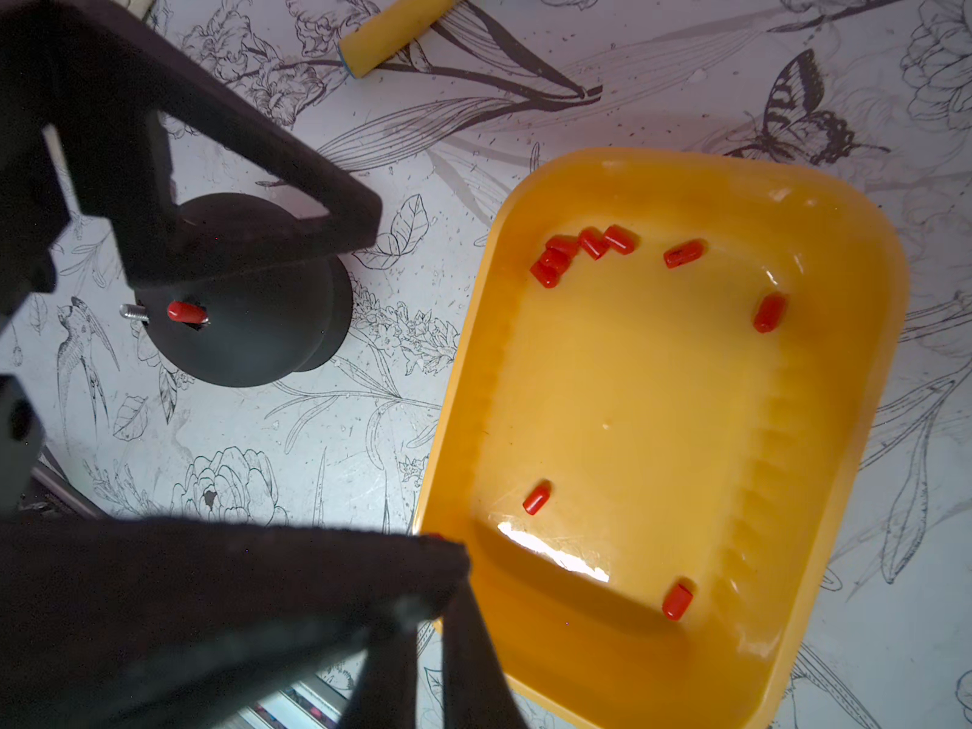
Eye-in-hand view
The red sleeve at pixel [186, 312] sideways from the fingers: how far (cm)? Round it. Maybe 13 centimeters left.
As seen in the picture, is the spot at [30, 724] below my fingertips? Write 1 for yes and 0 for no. 1.
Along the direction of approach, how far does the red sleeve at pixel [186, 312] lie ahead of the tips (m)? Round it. 0.14 meters along the approach axis.
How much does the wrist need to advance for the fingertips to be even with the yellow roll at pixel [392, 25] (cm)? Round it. Roughly 30 centimeters.
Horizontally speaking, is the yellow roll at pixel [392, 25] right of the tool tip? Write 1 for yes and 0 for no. 0
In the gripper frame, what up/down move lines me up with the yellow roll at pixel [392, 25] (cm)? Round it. It's 15 centimeters up in the gripper's frame.
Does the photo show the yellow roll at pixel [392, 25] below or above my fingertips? The yellow roll at pixel [392, 25] appears above the fingertips in the photo.
